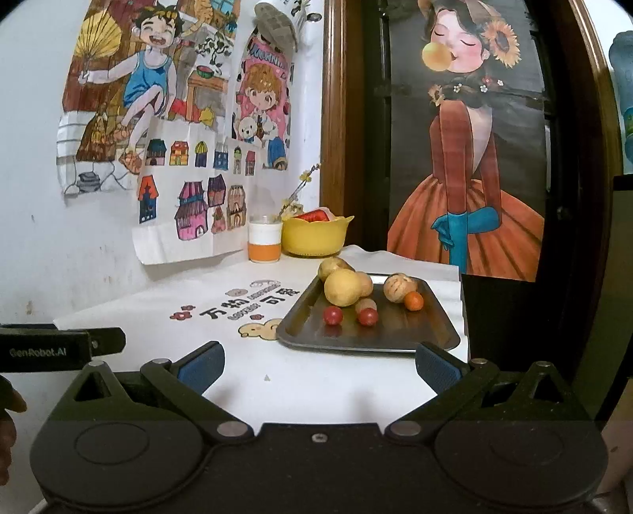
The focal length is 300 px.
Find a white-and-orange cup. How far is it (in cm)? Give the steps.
Pixel: (264, 229)
Edge pixels: (248, 239), (281, 239)
Size in the image = 281 - 248 = 33 px
Physical size ≈ 7.7 cm
Distance = focal length * physical size / size in the image = 300 * 7.7 / 33 = 70.0 cm
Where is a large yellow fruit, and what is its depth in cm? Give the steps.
Pixel: (341, 286)
Edge pixels: (342, 269), (342, 307)
Size in the image = 307 - 269 = 38 px
Physical size ≈ 5.6 cm
Distance = focal length * physical size / size in the image = 300 * 5.6 / 38 = 44.2 cm
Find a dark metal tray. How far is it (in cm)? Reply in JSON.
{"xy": [398, 331], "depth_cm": 35.7}
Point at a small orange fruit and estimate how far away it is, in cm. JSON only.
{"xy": [414, 302], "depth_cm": 41.1}
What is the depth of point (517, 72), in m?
0.725
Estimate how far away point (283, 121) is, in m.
0.764
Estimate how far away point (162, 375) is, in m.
0.075
